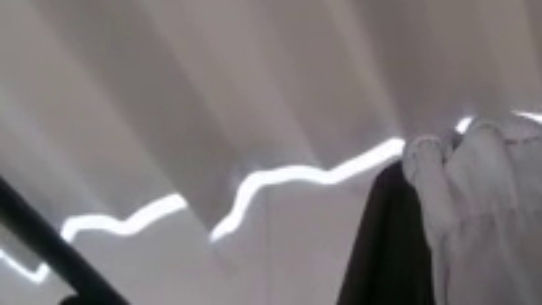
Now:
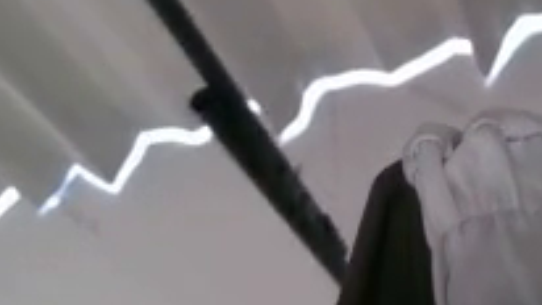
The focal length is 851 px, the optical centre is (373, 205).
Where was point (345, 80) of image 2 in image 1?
[281, 175]
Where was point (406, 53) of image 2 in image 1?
[344, 152]
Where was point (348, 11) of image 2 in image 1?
[284, 112]
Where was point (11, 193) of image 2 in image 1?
out of view
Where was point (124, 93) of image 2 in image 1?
[50, 182]
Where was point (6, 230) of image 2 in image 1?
out of view
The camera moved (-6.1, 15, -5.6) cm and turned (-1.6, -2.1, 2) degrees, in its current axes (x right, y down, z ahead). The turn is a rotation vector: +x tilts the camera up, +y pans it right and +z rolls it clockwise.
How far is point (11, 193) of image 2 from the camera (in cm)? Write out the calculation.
In image 1: out of view, so can't triangulate
Estimated depth ≈ 175.5 cm
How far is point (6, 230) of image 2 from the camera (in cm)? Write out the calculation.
In image 1: out of view, so can't triangulate
Estimated depth ≈ 173.1 cm
